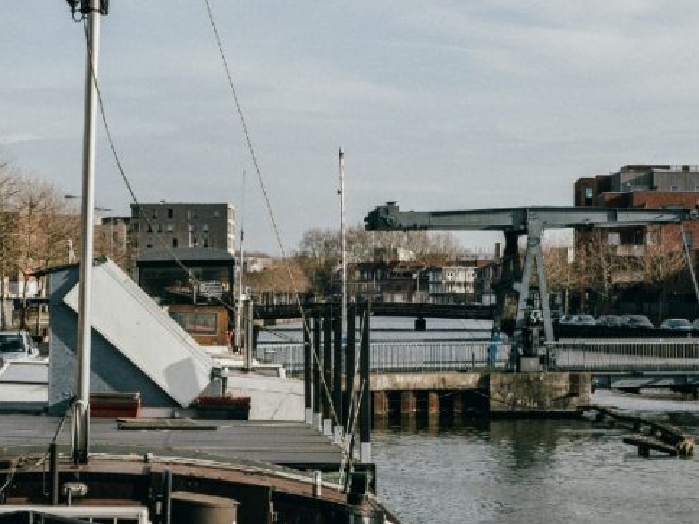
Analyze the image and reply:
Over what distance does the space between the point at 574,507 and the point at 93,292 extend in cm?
1634

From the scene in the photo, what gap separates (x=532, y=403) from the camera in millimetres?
55269

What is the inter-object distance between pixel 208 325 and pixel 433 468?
7.83 metres

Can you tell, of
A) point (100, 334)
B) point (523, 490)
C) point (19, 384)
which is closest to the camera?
point (100, 334)

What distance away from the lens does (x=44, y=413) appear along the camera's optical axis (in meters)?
21.4

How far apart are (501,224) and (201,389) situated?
34655 mm

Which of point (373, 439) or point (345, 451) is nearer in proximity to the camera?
point (345, 451)

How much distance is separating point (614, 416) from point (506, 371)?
4552 mm

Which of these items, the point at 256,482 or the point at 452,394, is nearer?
the point at 256,482

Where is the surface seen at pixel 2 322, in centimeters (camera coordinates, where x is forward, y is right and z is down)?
(8070, -1765, 310)

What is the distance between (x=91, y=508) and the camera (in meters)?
9.90

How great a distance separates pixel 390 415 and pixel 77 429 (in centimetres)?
4565

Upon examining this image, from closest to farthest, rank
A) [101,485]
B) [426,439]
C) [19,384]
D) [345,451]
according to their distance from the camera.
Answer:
[101,485]
[345,451]
[19,384]
[426,439]

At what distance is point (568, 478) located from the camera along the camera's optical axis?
129 feet

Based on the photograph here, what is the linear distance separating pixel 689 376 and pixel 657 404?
26.4 ft

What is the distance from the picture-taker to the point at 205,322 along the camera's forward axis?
4475 centimetres

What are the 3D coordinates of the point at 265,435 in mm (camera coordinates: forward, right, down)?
(17694, -950, 1955)

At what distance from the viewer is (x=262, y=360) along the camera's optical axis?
50.1m

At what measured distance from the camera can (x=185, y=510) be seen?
33.9ft

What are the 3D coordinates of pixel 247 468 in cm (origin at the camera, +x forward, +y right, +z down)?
(1191, -77, 157)

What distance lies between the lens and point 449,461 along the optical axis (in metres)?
43.6

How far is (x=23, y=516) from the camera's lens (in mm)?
8712

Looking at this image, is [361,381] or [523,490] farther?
[523,490]
